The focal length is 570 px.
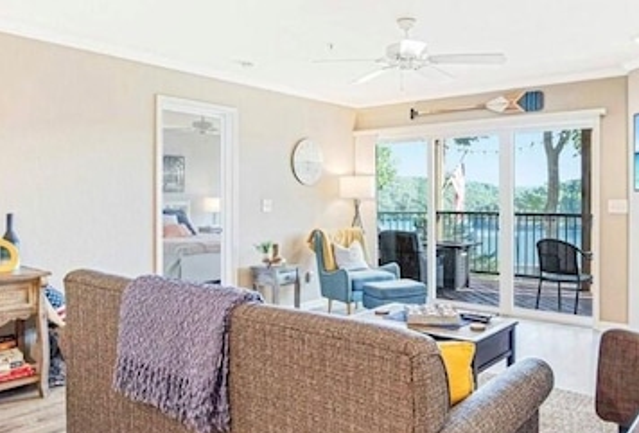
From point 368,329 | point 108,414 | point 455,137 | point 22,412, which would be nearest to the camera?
point 368,329

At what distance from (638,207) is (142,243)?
4.20 m

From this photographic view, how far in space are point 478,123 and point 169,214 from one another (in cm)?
405

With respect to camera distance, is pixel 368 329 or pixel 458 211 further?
pixel 458 211

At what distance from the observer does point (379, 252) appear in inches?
275

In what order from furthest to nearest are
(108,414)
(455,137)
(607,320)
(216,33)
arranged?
1. (455,137)
2. (607,320)
3. (216,33)
4. (108,414)

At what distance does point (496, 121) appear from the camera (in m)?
5.89

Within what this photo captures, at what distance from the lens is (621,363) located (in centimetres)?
247

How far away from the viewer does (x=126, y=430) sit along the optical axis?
95.2 inches

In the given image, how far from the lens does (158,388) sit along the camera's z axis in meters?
2.11

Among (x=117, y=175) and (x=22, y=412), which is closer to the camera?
(x=22, y=412)

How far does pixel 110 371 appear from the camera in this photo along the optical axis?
247 cm

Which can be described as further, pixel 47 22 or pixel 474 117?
pixel 474 117

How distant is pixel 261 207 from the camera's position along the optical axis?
5842 mm

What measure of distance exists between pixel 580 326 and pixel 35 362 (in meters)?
4.62

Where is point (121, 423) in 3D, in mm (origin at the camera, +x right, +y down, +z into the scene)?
(-819, 851, 2440)

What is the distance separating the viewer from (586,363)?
431 cm

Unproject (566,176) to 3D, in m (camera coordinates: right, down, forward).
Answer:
(2.46, -0.40, 5.57)

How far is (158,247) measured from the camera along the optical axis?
191 inches

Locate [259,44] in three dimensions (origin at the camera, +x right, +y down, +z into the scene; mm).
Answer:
(-454, -1319, 4287)

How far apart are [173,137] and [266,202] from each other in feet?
8.37

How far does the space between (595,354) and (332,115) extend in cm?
375

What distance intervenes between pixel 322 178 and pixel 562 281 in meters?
2.78
